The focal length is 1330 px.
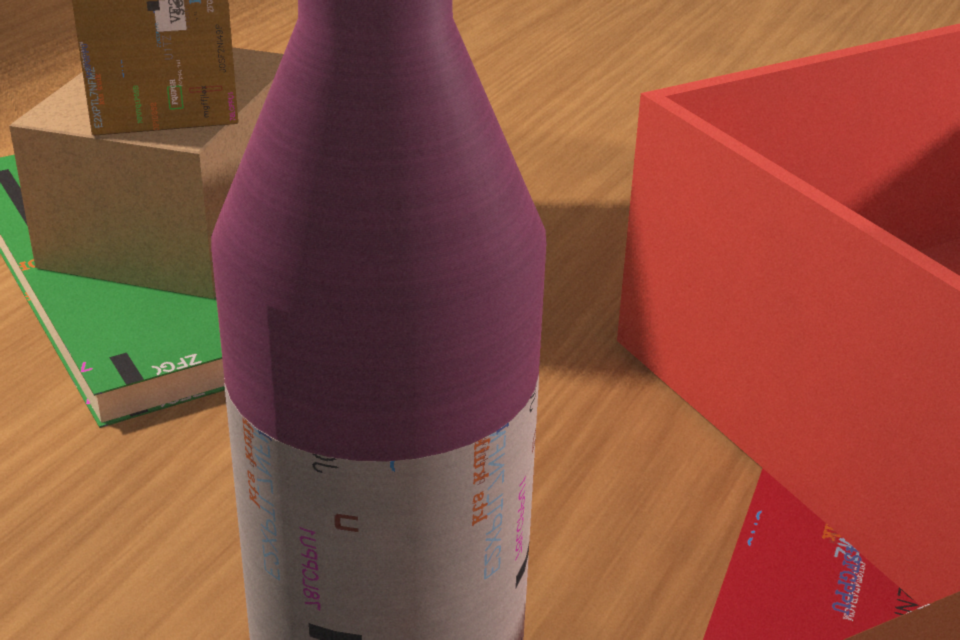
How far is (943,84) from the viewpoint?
24.23 inches

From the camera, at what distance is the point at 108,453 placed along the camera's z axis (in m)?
0.528

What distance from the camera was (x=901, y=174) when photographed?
63.2 centimetres

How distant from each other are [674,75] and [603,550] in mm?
458

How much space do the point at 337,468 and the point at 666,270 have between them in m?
0.284

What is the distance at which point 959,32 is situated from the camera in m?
0.603

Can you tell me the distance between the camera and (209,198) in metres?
0.570

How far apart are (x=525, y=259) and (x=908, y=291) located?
192 mm

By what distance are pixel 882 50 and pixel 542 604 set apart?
293 millimetres

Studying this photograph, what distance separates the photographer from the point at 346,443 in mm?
289

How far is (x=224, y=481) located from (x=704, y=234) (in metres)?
0.210

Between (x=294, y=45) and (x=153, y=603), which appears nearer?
(x=294, y=45)

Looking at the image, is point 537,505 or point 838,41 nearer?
point 537,505

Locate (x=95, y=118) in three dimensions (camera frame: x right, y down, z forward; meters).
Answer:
(-0.162, -0.085, 0.559)

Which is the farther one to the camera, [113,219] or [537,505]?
[113,219]

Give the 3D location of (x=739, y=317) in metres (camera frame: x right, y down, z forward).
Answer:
(0.100, -0.001, 0.515)

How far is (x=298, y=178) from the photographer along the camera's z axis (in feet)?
0.888

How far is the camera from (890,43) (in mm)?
587

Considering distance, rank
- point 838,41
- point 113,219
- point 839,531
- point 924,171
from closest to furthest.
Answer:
point 839,531 → point 113,219 → point 924,171 → point 838,41

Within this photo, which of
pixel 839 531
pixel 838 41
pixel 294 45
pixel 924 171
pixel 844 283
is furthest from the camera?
pixel 838 41

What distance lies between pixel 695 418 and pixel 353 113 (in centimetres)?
32.4

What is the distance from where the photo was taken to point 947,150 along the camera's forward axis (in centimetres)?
64.1

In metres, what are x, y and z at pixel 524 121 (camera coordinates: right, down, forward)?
(0.027, -0.120, 0.801)
